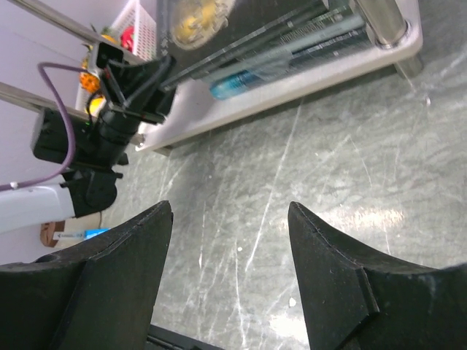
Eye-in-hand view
I need the approach-axis distance from the fingertips to the book at x=351, y=43.
0.189 m
to reach the book at x=351, y=43 do the jaws go right? Reply YES or NO.
YES
